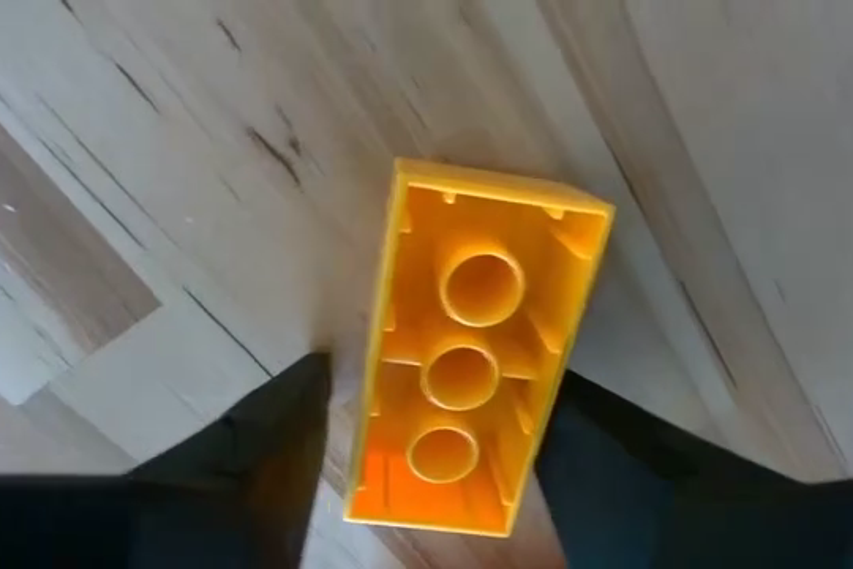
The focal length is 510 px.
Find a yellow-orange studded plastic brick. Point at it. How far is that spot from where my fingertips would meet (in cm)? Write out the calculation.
Where the fingertips would meet: pixel (431, 379), depth: about 11.0 cm
Yellow-orange studded plastic brick: pixel (476, 364), depth: about 8.9 cm
Ahead = object depth - fingertip depth = 8.9 - 11.0 = -2.1 cm
Right of the fingertips: about 0.6 cm
Down from the fingertips: about -0.6 cm
Straight-line distance = sqrt(ahead^2 + right^2 + down^2) = sqrt((-2.1)^2 + 0.6^2 + (-0.6)^2) = 2.3 cm
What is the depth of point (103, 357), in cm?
10.9
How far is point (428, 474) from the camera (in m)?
0.093
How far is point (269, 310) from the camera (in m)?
0.106
